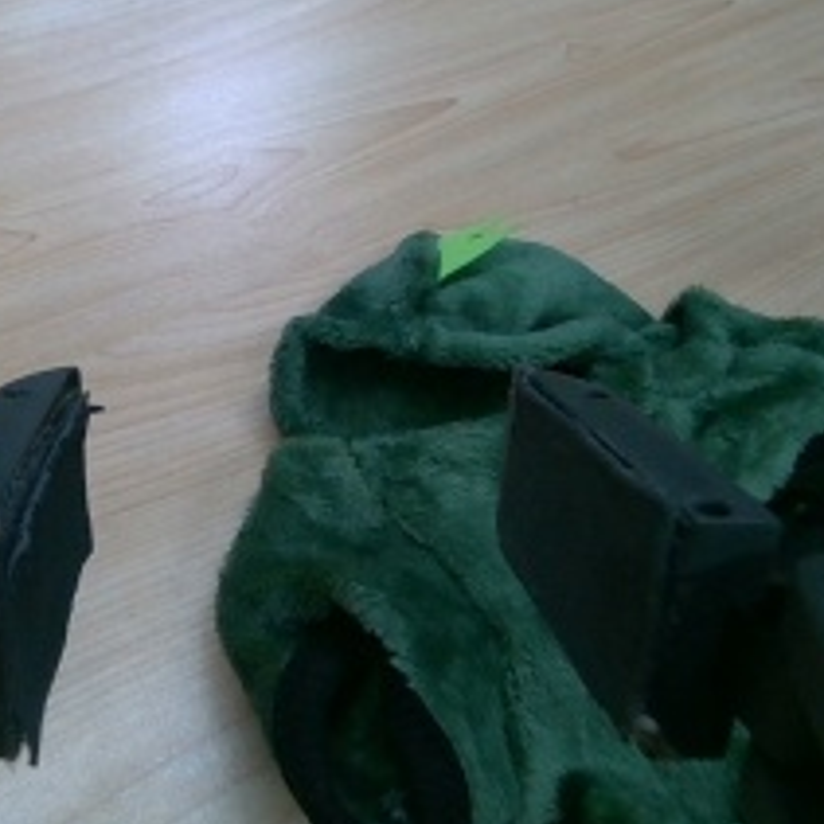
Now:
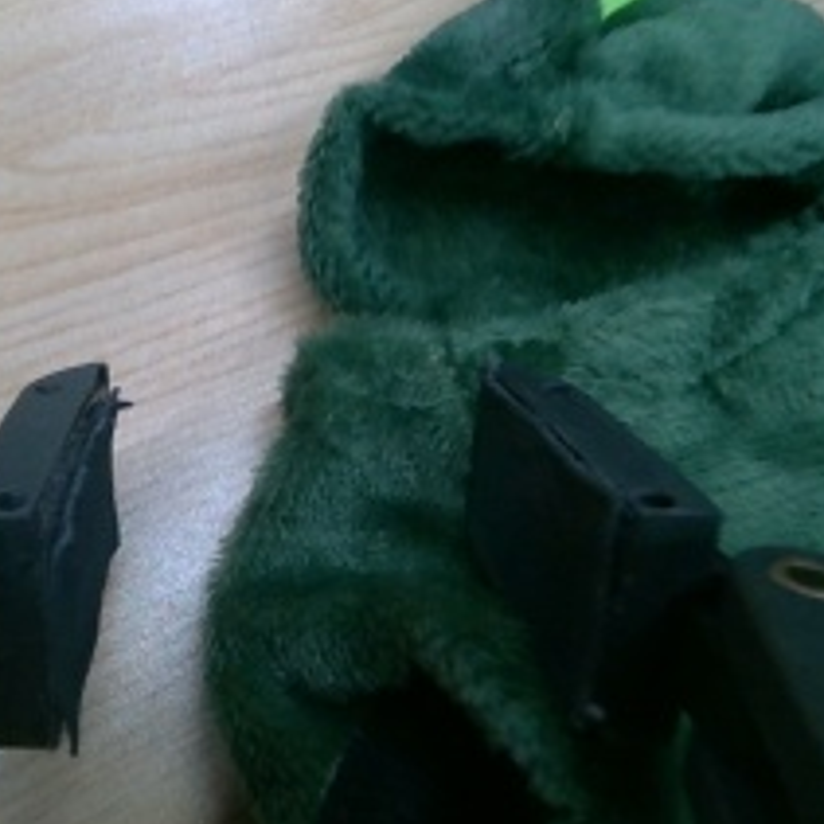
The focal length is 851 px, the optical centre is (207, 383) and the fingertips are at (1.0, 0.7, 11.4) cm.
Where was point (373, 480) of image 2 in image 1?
[307, 513]
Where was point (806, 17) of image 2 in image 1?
[573, 270]
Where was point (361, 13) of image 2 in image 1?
[314, 261]
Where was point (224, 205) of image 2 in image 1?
[228, 376]
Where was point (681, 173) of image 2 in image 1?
[483, 368]
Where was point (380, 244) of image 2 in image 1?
[321, 404]
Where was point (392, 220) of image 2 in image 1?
[329, 391]
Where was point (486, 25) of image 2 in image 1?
[380, 278]
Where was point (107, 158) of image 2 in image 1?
[156, 348]
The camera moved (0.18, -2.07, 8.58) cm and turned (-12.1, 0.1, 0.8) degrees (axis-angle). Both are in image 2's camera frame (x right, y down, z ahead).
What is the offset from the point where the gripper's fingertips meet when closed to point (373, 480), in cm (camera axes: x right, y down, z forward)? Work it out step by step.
Same point in image 1: (307, 513)
Lens distortion: small
With the camera's turn undone = (307, 513) rotated by (12.1, -0.1, -0.8) degrees = (305, 331)
Parallax in y = 331 − 480 = -149 px
Pixels from centre = 331 − 383 = -52 px
Depth = (focal length × move down − pixels from centre × move ahead) ÷ parallax = (851 × (-2.07) − (-52) × 8.58) ÷ (-149) = (-1761.57 − (-446.16)) ÷ (-149) = -1315.41 ÷ (-149) = 8.8 cm
Right of the camera = (x − centre x) × depth ÷ focal length = (373 − 207) × 8.8 ÷ 851 = 1.7 cm
Down from the camera = (y − centre y) × depth ÷ focal length = (480 − 383) × 8.8 ÷ 851 = 1.0 cm
Offset = (right, down, depth) − fingertips = (1.7, 1.0, 8.8) − (1.0, 0.7, 11.4) = (0.7, 0.3, -2.6) cm
Between the fingers? maybe
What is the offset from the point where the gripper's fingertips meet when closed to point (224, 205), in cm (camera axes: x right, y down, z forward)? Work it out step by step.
Same point in image 1: (228, 376)
Lens distortion: small, but the parallax is too slight for a reliable depth
Depth ≈ 14.2 cm
Right of the camera = (x − centre x) × depth ÷ focal length = (224 − 207) × 14.2 ÷ 851 = 0.3 cm
Down from the camera = (y − centre y) × depth ÷ focal length = (205 − 383) × 14.2 ÷ 851 = -3.0 cm
Offset = (right, down, depth) − fingertips = (0.3, -3.0, 14.2) − (1.0, 0.7, 11.4) = (-0.7, -3.7, 2.8) cm
Between the fingers? no
